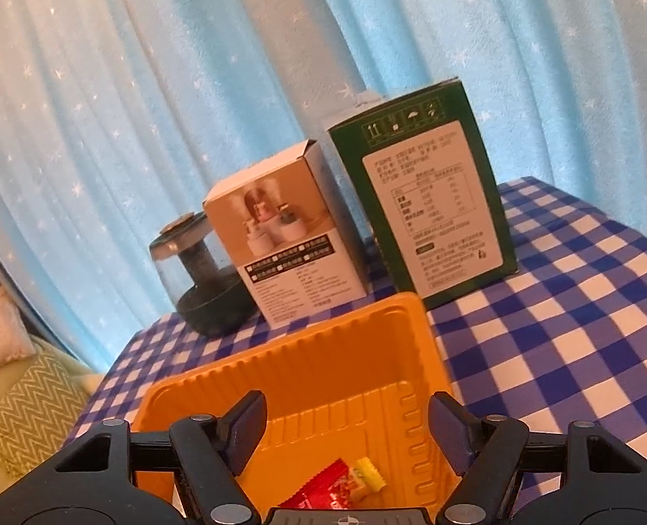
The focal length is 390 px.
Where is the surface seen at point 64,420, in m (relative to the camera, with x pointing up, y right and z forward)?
(-0.453, -0.801, 0.960)

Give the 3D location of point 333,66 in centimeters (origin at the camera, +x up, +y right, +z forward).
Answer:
(30.0, 1.1, 55.7)

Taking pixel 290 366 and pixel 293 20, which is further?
pixel 293 20

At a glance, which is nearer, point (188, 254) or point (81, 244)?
point (188, 254)

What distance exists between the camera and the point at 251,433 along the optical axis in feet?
0.356

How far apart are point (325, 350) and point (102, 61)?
80.5cm

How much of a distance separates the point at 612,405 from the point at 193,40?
2.680ft

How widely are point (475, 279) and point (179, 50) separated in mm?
664

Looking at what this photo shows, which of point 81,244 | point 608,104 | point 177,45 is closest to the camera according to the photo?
point 608,104

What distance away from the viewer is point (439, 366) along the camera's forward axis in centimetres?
22.9

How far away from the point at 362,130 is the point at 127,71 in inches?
25.48

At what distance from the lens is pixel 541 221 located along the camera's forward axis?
1.455 ft

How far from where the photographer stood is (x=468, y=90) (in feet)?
1.838

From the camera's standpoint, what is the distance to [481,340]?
31.9 centimetres

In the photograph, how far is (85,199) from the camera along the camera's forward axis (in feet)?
2.893

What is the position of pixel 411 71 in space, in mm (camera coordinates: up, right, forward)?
(334, 146, 626)

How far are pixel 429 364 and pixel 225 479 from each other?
191mm

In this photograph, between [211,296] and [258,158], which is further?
[258,158]

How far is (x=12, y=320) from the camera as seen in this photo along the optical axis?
3.547 feet

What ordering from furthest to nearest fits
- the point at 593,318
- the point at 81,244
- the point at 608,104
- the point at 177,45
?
the point at 81,244 > the point at 177,45 > the point at 608,104 > the point at 593,318

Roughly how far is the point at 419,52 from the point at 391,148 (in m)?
0.339

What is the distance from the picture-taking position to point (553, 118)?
0.587m

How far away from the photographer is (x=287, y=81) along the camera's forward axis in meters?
0.582
